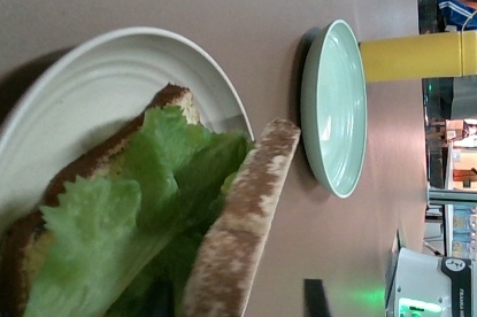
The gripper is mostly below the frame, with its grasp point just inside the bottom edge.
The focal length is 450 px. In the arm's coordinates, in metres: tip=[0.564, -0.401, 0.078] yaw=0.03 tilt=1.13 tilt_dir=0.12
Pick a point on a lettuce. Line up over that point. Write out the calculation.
Lettuce: at (115, 222)
Going straight down, the gripper lands at: (73, 273)
Error right in the picture ≈ -0.019 m (measured parallel to the ground, though from here the point appears right of the landing spot)
Error up in the picture ≈ 0.031 m
Picture right, in the arm's axes = (cos(yaw), sin(yaw)) = (cos(0.03), sin(0.03)) = (1.000, 0.030)
Picture up, in the arm's axes = (-sin(yaw), cos(yaw)) = (-0.030, 1.000)
Move = error right × picture right + error up × picture up = -0.019 × (1.000, 0.030) + 0.031 × (-0.030, 1.000) = (-0.020, 0.030) m
Goal = tip + move = (0.564, -0.401) + (-0.020, 0.030) = (0.544, -0.371) m
Length of the move = √((-0.020)² + 0.030²) = 0.036 m
Lined up before the move (within 0.02 m)? 0.036 ≥ 0.02, so no
